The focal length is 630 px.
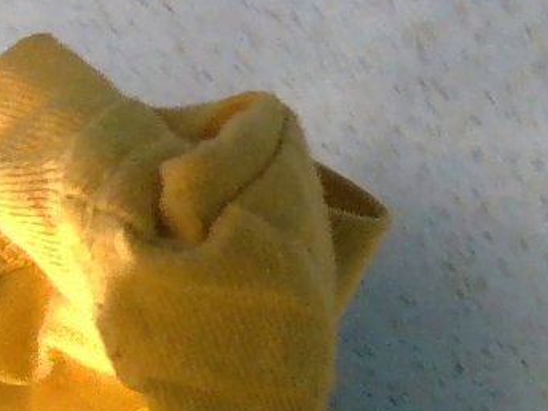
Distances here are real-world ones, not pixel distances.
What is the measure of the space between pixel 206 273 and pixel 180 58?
0.23 meters

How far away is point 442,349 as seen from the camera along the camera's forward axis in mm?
218

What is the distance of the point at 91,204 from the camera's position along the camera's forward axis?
2.58 inches

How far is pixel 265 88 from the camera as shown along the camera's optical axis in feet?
0.85

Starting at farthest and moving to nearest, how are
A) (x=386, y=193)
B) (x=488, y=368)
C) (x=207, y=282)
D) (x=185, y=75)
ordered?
(x=185, y=75), (x=386, y=193), (x=488, y=368), (x=207, y=282)

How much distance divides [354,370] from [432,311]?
0.119ft

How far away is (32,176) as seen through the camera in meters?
0.07

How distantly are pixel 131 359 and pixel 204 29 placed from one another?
23.2 centimetres

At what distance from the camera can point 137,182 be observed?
66 millimetres

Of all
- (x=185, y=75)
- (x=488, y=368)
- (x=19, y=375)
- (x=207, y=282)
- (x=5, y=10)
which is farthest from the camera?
(x=5, y=10)

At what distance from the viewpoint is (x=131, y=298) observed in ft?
0.21

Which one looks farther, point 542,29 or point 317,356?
point 542,29

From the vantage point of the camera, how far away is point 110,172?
6.7 cm

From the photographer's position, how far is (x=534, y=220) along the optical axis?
0.686 ft

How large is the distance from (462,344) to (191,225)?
0.17 metres

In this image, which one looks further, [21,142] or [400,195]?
[400,195]

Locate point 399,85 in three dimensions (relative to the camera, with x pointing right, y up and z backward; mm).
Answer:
(46, 44, -233)

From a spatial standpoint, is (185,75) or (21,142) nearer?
(21,142)

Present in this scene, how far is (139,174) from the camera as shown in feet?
0.22

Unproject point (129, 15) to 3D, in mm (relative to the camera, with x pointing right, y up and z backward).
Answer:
(-70, 92, -296)

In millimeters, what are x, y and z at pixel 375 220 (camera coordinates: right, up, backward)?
(16, -2, -99)

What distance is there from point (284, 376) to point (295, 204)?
19mm

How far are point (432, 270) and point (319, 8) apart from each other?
4.38 inches
